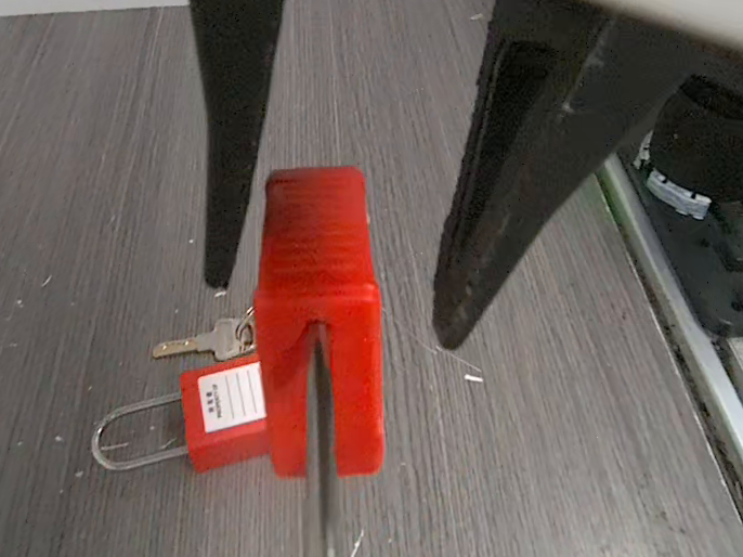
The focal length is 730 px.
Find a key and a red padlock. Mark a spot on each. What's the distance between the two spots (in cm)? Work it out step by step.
Key: pixel (231, 339), depth ≈ 36.6 cm
Red padlock: pixel (317, 285), depth ≈ 11.8 cm
Gap in the image plane ≈ 6.5 cm
Depth gap = 36.6 - 11.8 = 24.8 cm
Straight-line distance = √(gap in the image plane² + depth gap²) = √(6.5² + 24.8²) = 25.6 cm
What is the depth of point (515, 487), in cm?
30.9
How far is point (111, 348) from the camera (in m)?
0.368
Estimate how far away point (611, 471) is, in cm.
31.2
